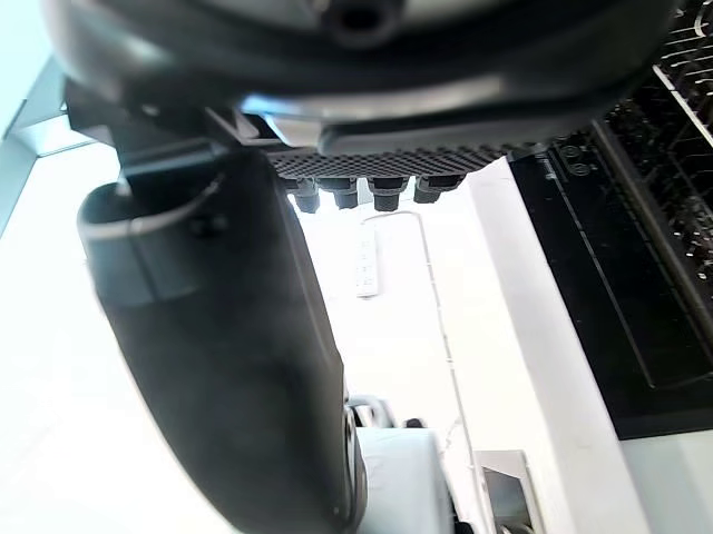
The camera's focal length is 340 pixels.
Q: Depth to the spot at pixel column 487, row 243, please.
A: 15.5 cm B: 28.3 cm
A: B
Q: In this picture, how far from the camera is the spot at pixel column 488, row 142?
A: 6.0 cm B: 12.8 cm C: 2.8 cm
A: A
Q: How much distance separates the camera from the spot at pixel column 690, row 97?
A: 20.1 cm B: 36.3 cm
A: B
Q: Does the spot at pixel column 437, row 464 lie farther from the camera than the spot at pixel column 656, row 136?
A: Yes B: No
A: B
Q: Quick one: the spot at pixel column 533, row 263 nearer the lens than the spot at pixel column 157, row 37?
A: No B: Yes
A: A
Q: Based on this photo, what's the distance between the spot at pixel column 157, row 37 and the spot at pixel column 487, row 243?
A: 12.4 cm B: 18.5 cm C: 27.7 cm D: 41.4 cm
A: C
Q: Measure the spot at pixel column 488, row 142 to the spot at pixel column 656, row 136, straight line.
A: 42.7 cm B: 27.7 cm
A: A
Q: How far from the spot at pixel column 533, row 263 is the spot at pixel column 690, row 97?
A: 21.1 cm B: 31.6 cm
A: B
